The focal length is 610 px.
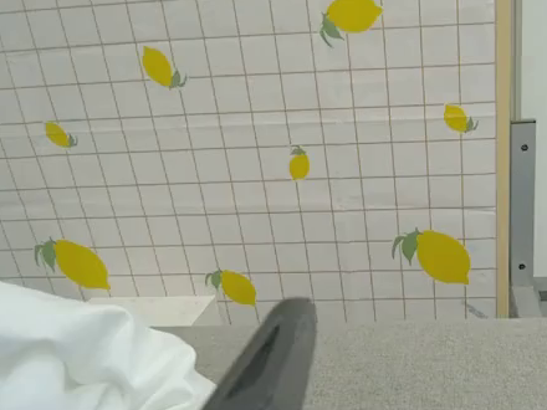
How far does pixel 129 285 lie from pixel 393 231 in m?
0.45

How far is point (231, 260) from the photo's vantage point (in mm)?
1004

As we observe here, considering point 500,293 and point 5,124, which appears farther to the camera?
point 5,124

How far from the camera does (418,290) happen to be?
92.7 cm

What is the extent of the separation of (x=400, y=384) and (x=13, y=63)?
2.727 feet

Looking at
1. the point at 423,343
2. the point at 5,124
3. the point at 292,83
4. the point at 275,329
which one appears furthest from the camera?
the point at 5,124

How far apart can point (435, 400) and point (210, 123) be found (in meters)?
0.67

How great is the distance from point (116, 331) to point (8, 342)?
45 millimetres

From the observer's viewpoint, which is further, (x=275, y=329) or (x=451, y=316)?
(x=451, y=316)

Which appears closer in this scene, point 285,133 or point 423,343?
point 423,343

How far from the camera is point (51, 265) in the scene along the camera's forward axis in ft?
3.61

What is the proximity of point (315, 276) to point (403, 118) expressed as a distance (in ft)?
0.94

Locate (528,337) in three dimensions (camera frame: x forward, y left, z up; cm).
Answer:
(38.4, -17.1, -8.9)

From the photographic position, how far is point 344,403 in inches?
13.50

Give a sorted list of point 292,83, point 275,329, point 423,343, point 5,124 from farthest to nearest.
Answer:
point 5,124
point 292,83
point 423,343
point 275,329

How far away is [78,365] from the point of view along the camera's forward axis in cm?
30.1

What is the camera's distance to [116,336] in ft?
1.01

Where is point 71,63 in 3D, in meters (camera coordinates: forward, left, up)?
(0.967, 0.275, 0.196)

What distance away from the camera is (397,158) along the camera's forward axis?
0.87 meters

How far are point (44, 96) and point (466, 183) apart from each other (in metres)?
0.63

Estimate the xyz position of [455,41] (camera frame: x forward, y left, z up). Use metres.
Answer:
(0.802, -0.241, 0.218)

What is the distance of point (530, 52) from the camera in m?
0.91

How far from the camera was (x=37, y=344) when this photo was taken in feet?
0.95
